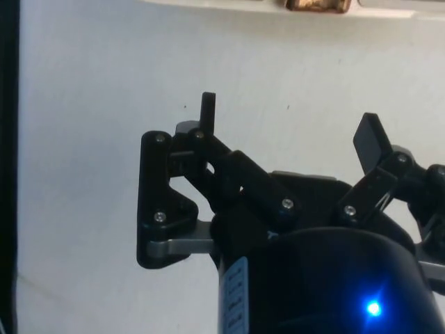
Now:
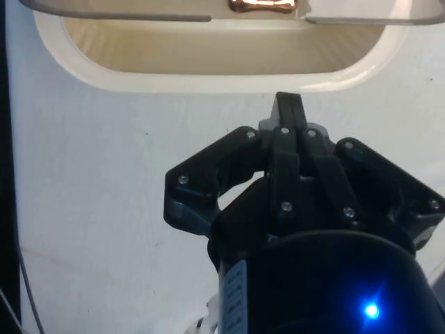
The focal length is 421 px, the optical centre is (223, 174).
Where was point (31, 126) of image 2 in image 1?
[40, 89]
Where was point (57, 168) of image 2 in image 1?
[69, 149]
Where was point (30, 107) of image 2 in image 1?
[40, 63]
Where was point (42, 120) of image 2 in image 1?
[54, 82]
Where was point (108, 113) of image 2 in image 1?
[136, 76]
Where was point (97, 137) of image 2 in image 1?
[121, 109]
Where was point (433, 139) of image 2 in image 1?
out of view
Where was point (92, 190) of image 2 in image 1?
[110, 181]
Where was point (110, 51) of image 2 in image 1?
out of view
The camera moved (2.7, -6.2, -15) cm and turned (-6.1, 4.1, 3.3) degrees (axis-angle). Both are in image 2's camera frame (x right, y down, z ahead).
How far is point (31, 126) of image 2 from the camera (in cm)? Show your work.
Same point in image 1: (40, 89)
Lens distortion: small
Corrected for the turn = (40, 89) rotated by (6.1, -4.1, -3.3) degrees = (-9, 50)
Shift in y = 50 - 126 = -76 px
Pixels from centre = 50 - 174 = -124 px
Depth = (focal length * move down - pixels from centre * move ahead) / shift = (421 * (-6.2) - (-124) * (-15)) / (-76) = (-2610.2 - 1860) / (-76) = -4470.2 / (-76) = 58.8 cm
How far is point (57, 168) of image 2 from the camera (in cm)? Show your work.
Same point in image 1: (69, 149)
Lens distortion: small
Corrected for the turn = (69, 149) rotated by (6.1, -4.1, -3.3) degrees = (29, 112)
Shift in y = 112 - 168 = -56 px
Pixels from centre = 112 - 174 = -62 px
Depth = (focal length * move down - pixels from centre * move ahead) / shift = (421 * (-6.2) - (-62) * (-15)) / (-56) = (-2610.2 - 930) / (-56) = -3540.2 / (-56) = 63.2 cm
